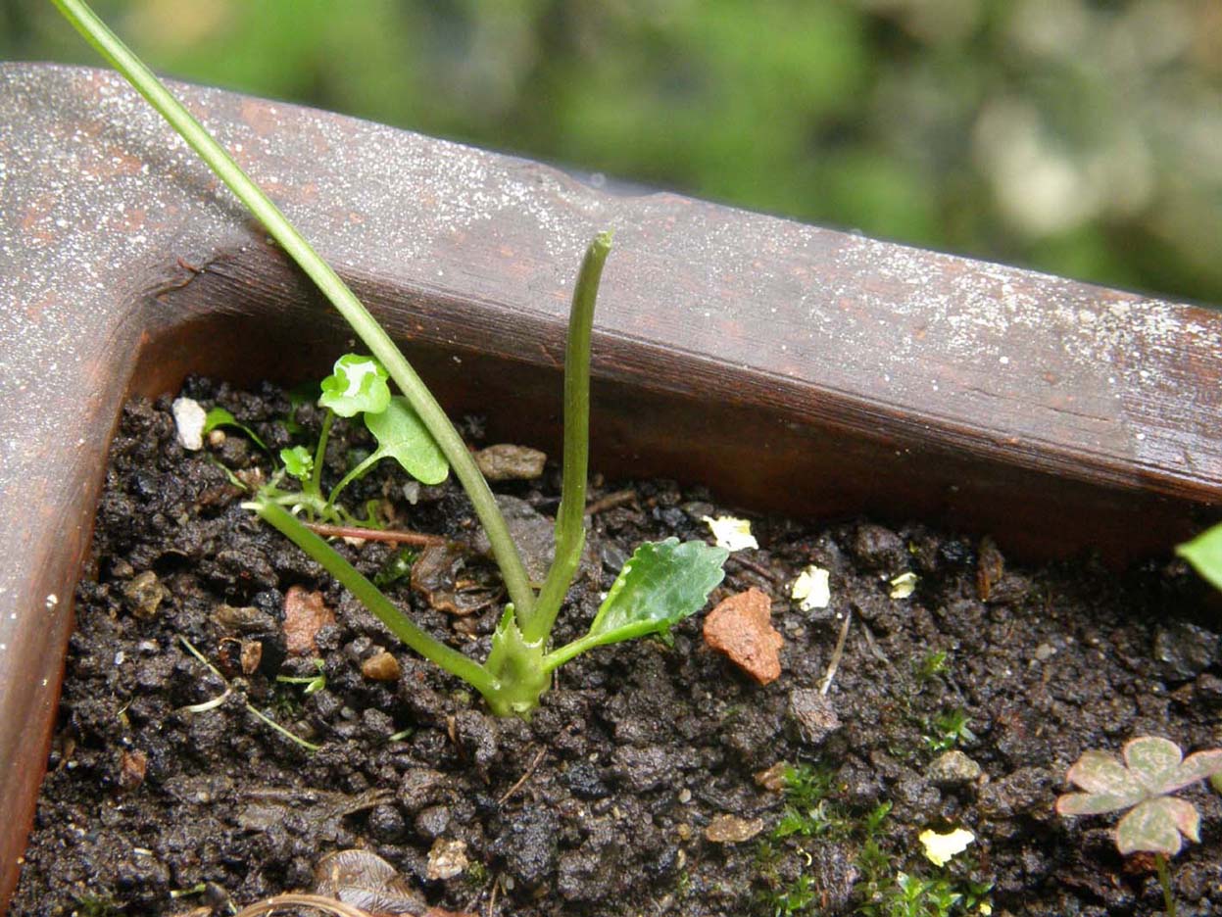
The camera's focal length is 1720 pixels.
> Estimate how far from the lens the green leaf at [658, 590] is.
224 mm
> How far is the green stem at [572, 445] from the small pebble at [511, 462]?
37 mm
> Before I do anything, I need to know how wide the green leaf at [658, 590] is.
11 mm
